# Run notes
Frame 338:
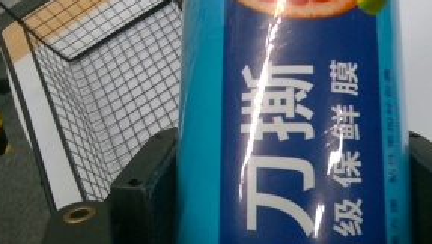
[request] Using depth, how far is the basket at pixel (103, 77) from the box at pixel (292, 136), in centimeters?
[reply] 35.5
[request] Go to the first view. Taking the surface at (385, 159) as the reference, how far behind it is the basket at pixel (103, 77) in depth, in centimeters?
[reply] 32.0
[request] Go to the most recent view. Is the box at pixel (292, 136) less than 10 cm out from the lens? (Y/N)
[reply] Y
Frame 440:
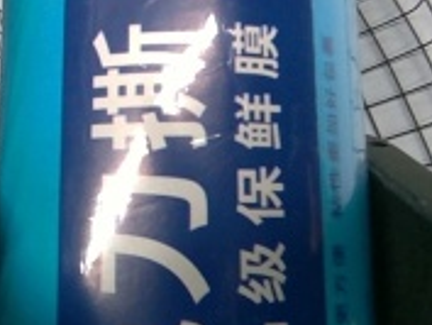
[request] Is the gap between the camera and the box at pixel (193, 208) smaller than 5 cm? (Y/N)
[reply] N
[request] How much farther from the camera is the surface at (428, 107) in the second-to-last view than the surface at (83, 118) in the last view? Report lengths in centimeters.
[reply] 20.0
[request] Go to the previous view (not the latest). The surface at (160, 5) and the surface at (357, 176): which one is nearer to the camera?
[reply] surface at (357, 176)
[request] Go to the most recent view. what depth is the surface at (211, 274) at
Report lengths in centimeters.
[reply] 6.6
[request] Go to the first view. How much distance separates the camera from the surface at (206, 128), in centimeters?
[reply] 7.2
